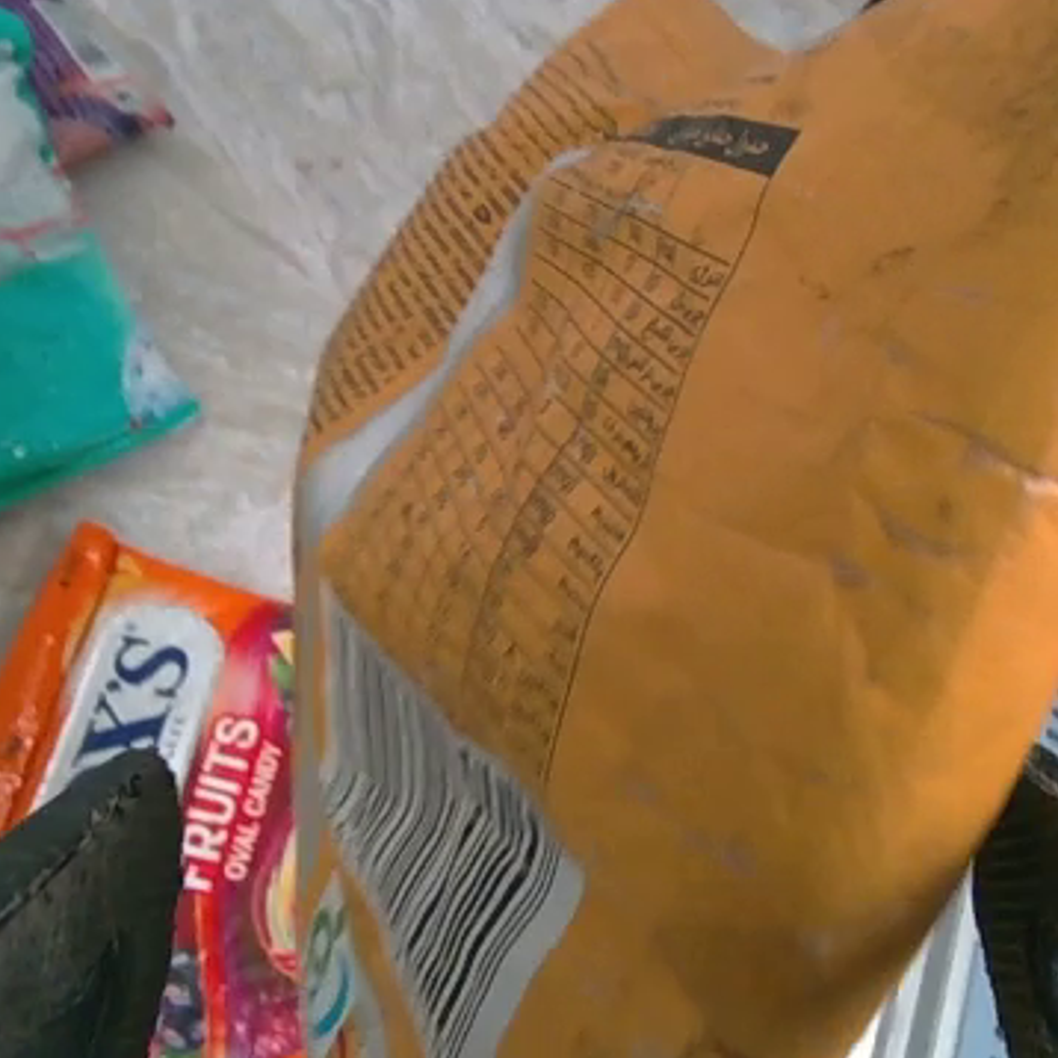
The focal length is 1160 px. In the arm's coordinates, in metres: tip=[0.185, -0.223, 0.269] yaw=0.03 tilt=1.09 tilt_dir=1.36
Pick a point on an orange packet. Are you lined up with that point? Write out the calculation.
Orange packet: at (805, 465)
Spot straight below the gripper: (580, 809)
Gap right in the image ≈ -0.004 m
Gap up in the image ≈ 0.010 m
Image right, in the arm's axes = (cos(yaw), sin(yaw)) = (cos(0.03), sin(0.03)) = (1.000, 0.030)
Image up, in the arm's axes = (-sin(yaw), cos(yaw)) = (-0.030, 1.000)
Move = gap right × image right + gap up × image up = -0.004 × (1.000, 0.030) + 0.010 × (-0.030, 1.000) = (-0.004, 0.010) m
Target = tip + move = (0.185, -0.223) + (-0.004, 0.010) = (0.181, -0.213) m
Distance to move = √((-0.004)² + 0.010²) = 0.011 m
Lined up (within 0.02 m)? 0.011 < 0.02, so yes
